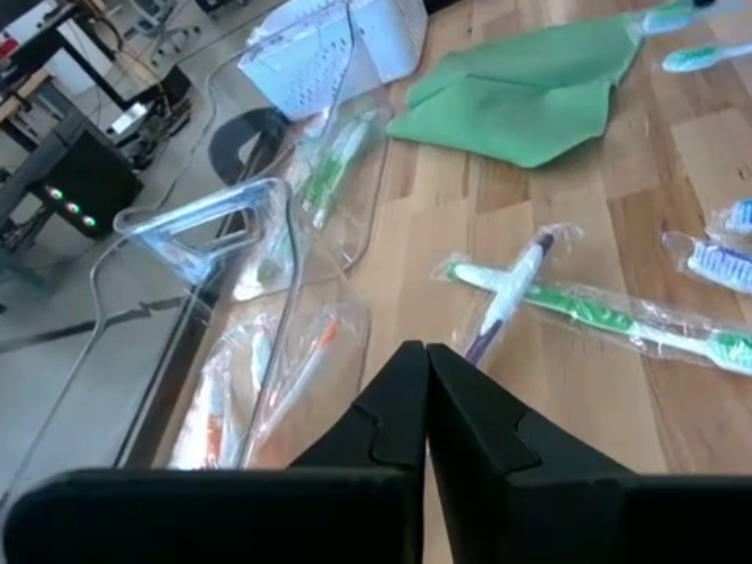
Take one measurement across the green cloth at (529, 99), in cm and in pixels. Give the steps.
Actual size ≈ 18.6 cm
Opposite edges: (392, 135), (622, 76)
Size in the image = √((622 - 392)² + (135 - 76)²) = 237 px
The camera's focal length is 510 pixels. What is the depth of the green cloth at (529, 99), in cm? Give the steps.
Distance = focal length · actual size / size in the image = 510 · 18.6 / 237 = 40.0 cm
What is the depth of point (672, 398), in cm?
21.4
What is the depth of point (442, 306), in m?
0.310
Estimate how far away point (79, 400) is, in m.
2.094
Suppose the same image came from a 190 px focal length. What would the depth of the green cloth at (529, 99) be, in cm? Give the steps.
Distance = focal length · actual size / size in the image = 190 · 18.6 / 237 = 14.9 cm
